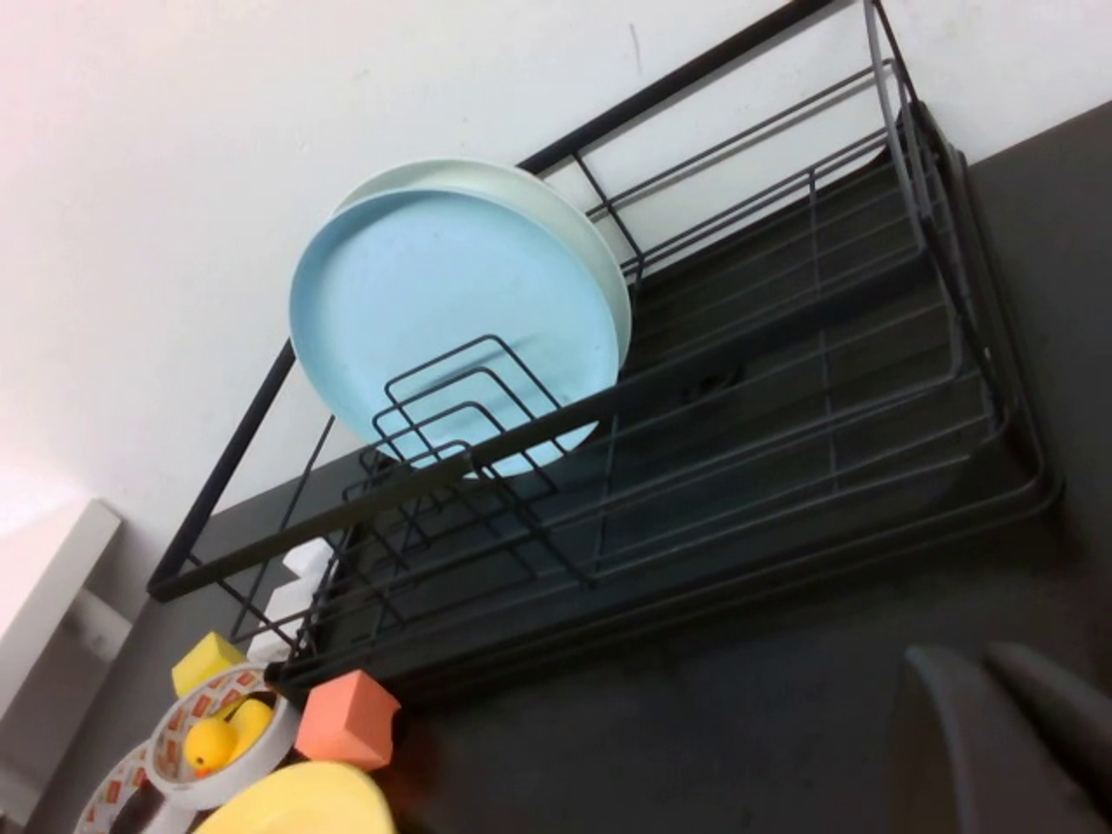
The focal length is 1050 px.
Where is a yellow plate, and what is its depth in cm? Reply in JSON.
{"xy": [306, 798], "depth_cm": 55.8}
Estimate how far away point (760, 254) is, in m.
0.652
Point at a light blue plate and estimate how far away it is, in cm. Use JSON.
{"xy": [414, 273], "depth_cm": 58.3}
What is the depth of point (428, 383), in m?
0.621
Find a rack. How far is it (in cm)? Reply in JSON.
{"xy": [840, 369], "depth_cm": 54.0}
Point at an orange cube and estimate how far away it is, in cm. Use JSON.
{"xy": [350, 711], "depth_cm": 54.5}
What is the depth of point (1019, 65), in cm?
58.9
